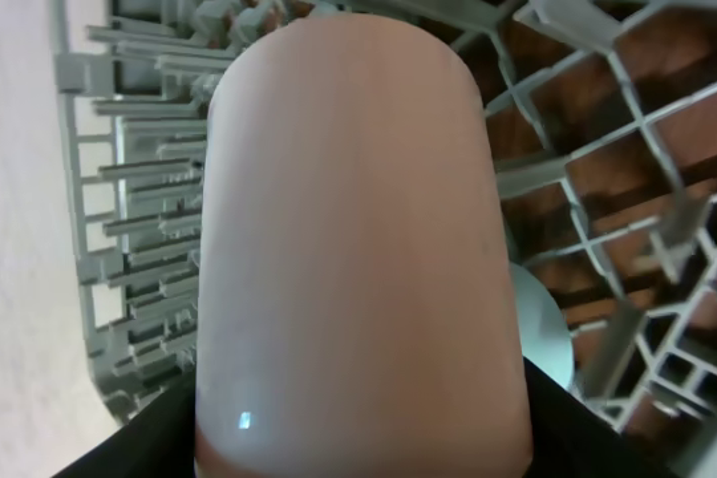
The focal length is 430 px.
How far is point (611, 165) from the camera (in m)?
0.186
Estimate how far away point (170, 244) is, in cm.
44.8
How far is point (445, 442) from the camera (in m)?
0.062
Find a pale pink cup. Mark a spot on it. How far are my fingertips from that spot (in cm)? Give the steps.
Where the fingertips would meet: at (368, 395), depth ~ 9.5 cm
Pale pink cup: at (361, 226), depth ~ 7.0 cm
Forward = object depth - fingertip depth = 7.0 - 9.5 = -2.5 cm
Right of the fingertips ~ -0.1 cm
Down from the fingertips ~ -3.7 cm
Total distance = sqrt(forward**2 + right**2 + down**2) = sqrt((-2.5)**2 + (-0.1)**2 + (-3.7)**2) = 4.5 cm
